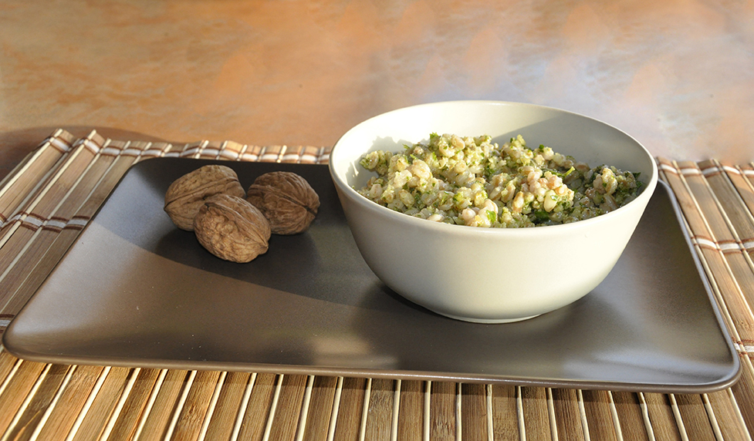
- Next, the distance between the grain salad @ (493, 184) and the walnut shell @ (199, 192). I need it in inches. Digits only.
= 6.2
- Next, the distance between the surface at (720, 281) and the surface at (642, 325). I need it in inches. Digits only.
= 3.5
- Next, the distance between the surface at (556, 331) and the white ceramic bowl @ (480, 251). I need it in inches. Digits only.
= 2.4
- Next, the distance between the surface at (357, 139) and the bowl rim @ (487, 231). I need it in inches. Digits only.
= 4.2
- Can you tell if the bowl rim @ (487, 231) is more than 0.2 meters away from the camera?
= yep
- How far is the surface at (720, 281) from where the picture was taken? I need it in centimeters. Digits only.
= 44.6
